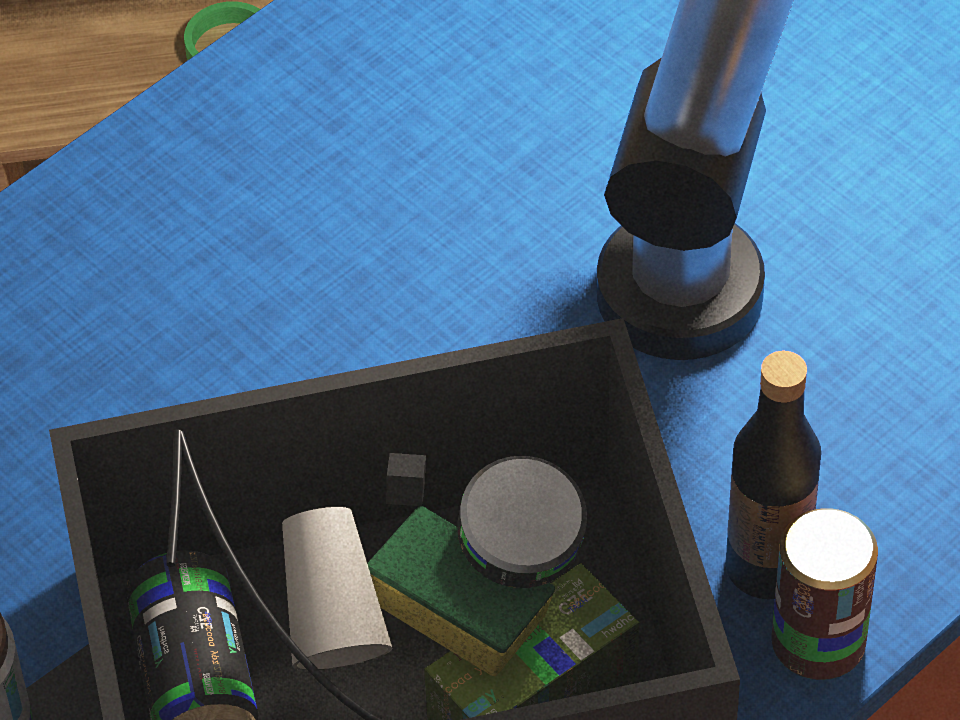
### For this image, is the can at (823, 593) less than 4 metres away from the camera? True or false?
True

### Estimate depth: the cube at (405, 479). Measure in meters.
2.28

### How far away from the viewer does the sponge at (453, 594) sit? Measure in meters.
2.25

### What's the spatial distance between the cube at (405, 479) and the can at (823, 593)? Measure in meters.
0.29

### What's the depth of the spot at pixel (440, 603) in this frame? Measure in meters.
2.24

